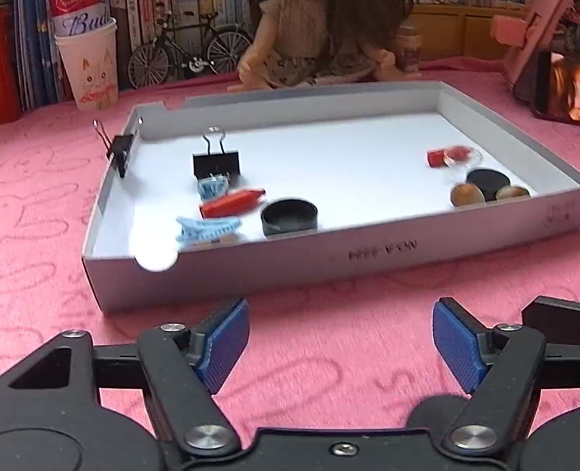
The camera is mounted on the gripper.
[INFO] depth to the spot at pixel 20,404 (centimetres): 7
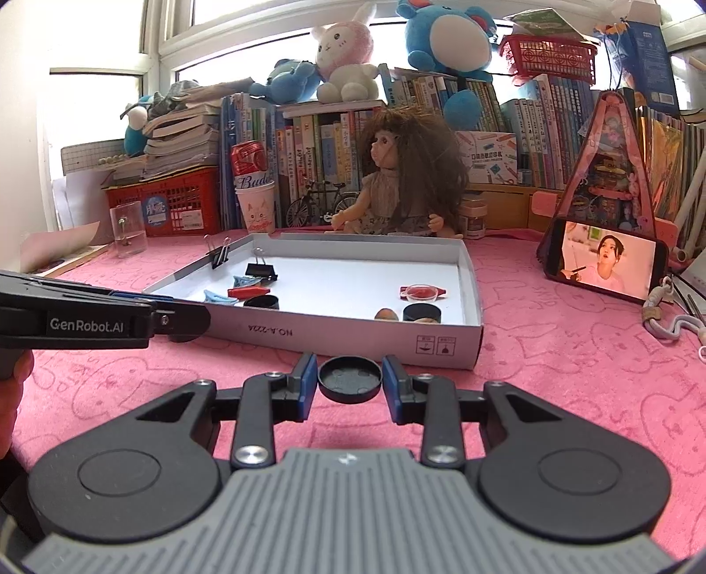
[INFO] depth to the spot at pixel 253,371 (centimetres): 23
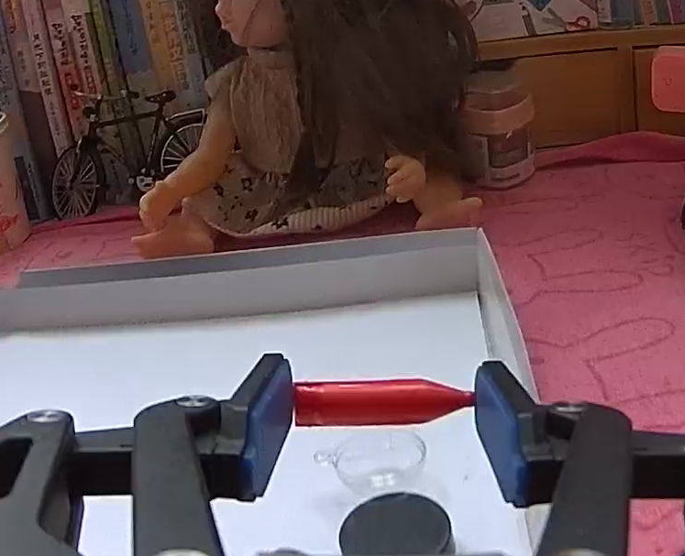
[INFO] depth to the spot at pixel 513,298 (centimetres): 32
